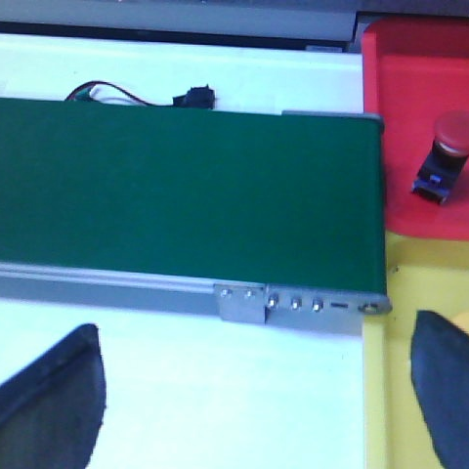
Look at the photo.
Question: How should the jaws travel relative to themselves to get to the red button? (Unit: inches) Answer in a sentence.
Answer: Relative to the jaws and in their own frame, the red button is 5.8 in to the right, 0.4 in up and 10.2 in forward.

